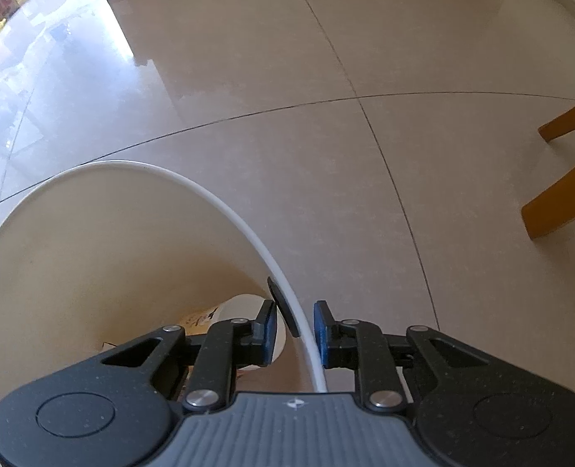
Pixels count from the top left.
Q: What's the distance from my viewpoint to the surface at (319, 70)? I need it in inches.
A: Approximately 19.7 inches.
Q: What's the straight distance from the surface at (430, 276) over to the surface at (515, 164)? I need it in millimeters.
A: Approximately 300 millimeters.
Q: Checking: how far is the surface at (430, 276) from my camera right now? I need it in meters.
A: Approximately 0.395 meters.
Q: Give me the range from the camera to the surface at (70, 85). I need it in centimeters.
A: Approximately 52.6 centimeters.
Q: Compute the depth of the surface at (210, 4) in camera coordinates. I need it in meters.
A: Approximately 0.596 meters.
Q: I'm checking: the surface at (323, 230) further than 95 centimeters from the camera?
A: No.
